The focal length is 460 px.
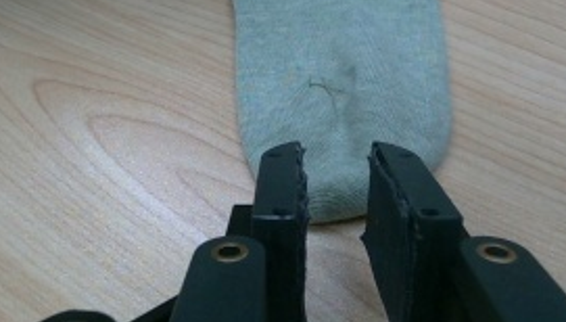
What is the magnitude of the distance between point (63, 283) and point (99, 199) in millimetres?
25

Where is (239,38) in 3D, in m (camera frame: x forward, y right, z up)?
(0.169, -0.016, 0.046)

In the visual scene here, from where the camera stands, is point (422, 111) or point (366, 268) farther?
point (422, 111)

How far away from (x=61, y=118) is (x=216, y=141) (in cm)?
5.4

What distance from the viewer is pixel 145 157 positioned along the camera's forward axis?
0.145 meters

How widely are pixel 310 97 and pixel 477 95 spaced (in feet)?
0.189

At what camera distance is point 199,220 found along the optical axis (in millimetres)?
133

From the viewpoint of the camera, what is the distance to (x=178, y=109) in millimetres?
154

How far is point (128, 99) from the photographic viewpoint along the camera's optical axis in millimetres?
157

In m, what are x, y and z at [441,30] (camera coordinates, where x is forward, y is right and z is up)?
(0.169, 0.060, 0.050)

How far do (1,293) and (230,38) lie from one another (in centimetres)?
11.0

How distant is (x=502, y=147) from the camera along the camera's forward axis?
142 mm

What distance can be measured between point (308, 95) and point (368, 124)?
0.023m

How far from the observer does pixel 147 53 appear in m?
0.168

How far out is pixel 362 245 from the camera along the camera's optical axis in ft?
0.419

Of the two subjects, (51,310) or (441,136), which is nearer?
(51,310)

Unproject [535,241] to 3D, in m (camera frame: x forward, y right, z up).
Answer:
(0.126, 0.071, -0.023)

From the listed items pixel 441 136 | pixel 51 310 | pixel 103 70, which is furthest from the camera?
pixel 103 70

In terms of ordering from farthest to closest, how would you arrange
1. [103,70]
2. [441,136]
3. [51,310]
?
[103,70] > [441,136] > [51,310]

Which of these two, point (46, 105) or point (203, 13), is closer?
point (46, 105)

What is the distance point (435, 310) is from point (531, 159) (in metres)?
0.087

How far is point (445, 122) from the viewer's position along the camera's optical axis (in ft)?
0.479

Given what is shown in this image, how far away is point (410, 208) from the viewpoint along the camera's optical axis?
74 millimetres
